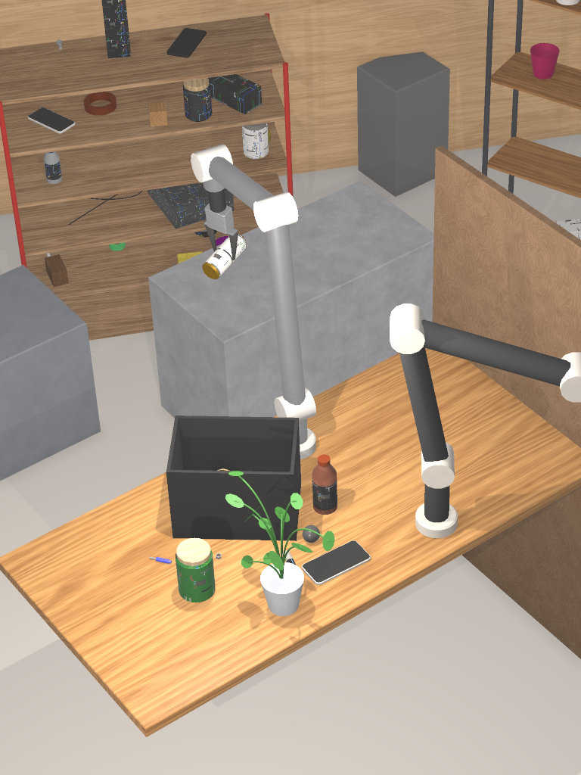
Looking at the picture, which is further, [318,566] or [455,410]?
[455,410]

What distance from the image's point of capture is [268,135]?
6277mm

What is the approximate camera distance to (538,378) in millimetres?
4332

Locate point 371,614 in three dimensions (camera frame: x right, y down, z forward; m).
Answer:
(0.228, 0.640, 5.498)

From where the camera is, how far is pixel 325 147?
280.02 inches

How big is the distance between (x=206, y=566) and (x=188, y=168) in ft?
6.683

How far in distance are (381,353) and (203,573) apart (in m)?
1.753

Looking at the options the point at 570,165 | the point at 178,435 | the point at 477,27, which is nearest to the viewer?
the point at 178,435

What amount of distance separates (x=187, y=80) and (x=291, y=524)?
6.142 ft

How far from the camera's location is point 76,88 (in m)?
5.857

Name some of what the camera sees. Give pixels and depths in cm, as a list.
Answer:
- jar (195,570): 447.1 cm
- phone (336,562): 462.2 cm

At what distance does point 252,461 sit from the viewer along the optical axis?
4.792 metres

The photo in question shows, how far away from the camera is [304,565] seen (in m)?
4.617

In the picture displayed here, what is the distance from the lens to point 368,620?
5.479 metres

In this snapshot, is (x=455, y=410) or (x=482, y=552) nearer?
(x=455, y=410)

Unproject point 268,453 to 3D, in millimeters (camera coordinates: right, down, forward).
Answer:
(-53, 162, 4772)

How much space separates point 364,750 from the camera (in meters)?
5.133

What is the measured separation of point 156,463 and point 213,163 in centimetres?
153.2
